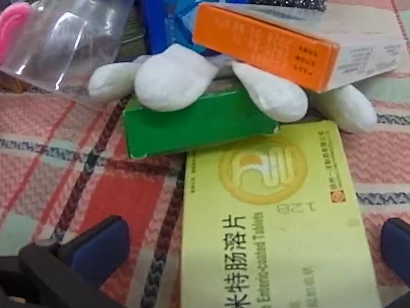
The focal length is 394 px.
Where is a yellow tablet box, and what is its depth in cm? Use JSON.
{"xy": [274, 205], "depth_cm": 14.3}
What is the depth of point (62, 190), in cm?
17.2
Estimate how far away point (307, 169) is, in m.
0.153
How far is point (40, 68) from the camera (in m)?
0.165
